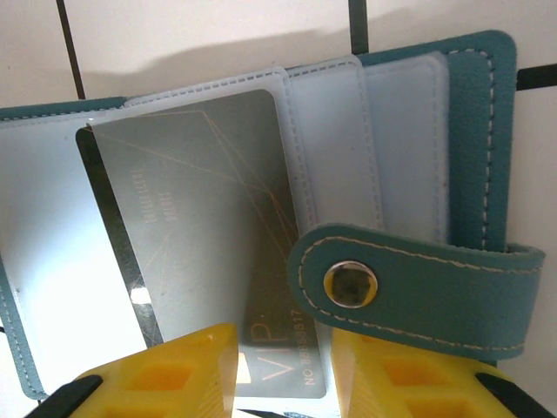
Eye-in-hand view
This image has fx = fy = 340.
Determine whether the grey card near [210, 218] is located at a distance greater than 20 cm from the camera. nope
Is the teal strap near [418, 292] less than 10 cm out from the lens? yep
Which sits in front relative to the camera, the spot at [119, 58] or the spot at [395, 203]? the spot at [395, 203]
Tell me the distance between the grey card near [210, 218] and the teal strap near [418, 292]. 5.1 cm
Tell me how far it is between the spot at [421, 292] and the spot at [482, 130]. 3.3 cm
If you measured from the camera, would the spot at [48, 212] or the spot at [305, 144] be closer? the spot at [305, 144]
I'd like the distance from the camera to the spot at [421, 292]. 6.1 cm
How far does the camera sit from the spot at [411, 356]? 7.0 cm
